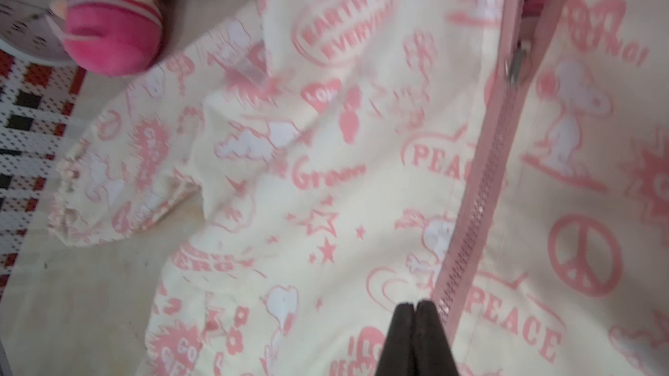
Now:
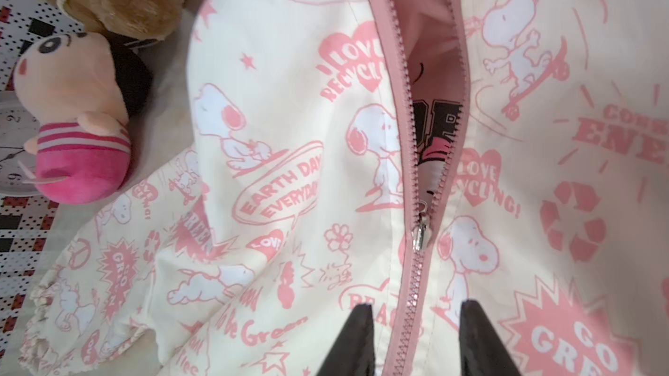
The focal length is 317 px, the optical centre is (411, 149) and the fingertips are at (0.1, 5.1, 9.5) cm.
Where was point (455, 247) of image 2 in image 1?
[562, 86]
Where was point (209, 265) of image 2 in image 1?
[258, 119]
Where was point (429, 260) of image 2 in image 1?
[523, 100]
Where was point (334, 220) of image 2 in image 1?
[417, 26]
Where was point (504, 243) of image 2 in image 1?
[618, 93]
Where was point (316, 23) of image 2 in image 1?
out of view
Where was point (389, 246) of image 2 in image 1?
[474, 80]
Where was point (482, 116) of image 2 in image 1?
out of view
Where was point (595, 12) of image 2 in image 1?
out of view
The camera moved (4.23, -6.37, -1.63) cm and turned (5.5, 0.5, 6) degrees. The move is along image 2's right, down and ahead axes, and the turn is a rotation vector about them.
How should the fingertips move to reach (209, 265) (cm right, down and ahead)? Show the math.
Match in image 1: (258, 119)
Lens distortion: small, but non-square pixels can throw off triangulation
Depth ≈ 20.8 cm
Right of the camera ≈ -13.4 cm
Down from the camera ≈ 7.1 cm
From the fingertips = (right, down, depth) - fingertips = (-13.4, 7.1, 20.8) - (0.1, 5.1, 9.5) = (-13.5, 2.0, 11.3) cm
Between the fingers? no
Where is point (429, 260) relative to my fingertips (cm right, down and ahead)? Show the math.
Match in image 1: (523, 100)
Lens distortion: small, but non-square pixels can throw off triangulation
Depth ≈ 17.4 cm
Right of the camera ≈ 1.0 cm
Down from the camera ≈ 5.6 cm
From the fingertips = (right, down, depth) - fingertips = (1.0, 5.6, 17.4) - (0.1, 5.1, 9.5) = (0.9, 0.5, 7.9) cm
Between the fingers? no
